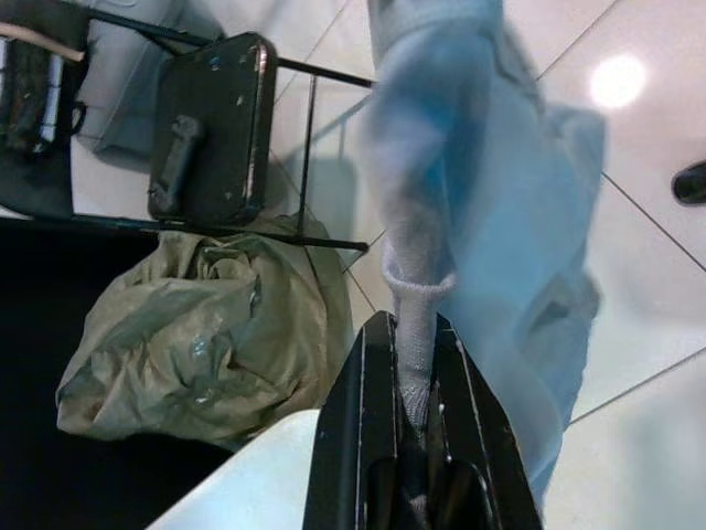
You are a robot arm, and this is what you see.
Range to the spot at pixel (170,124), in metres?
0.985

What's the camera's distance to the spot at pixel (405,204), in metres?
0.076

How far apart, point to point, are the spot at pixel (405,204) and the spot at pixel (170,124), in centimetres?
104.6

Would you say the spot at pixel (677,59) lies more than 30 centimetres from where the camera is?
Yes

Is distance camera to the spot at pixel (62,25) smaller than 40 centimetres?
No

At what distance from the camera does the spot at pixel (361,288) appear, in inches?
43.8

